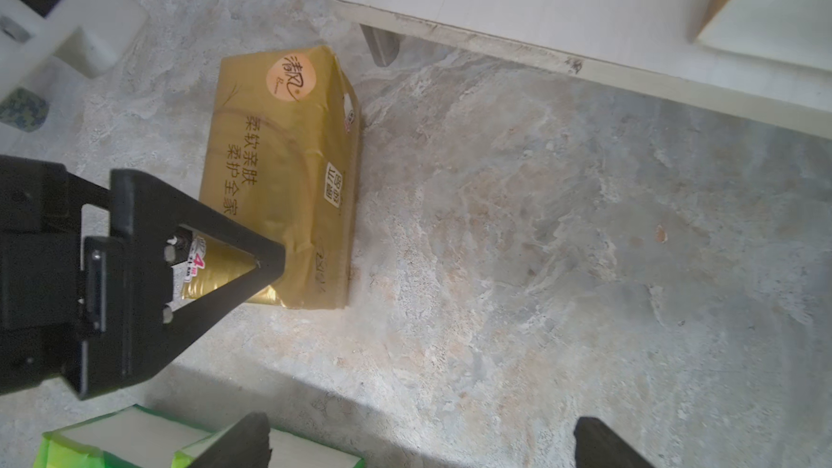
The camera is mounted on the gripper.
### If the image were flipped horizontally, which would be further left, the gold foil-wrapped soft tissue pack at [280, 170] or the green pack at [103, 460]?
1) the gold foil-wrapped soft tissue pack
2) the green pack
1

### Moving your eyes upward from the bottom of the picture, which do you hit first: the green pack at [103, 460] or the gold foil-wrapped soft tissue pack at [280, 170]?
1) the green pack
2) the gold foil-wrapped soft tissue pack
1

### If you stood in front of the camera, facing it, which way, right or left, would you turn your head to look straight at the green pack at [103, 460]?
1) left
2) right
2

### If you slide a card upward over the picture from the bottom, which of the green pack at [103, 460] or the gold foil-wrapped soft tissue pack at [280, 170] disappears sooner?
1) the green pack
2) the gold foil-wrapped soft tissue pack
1

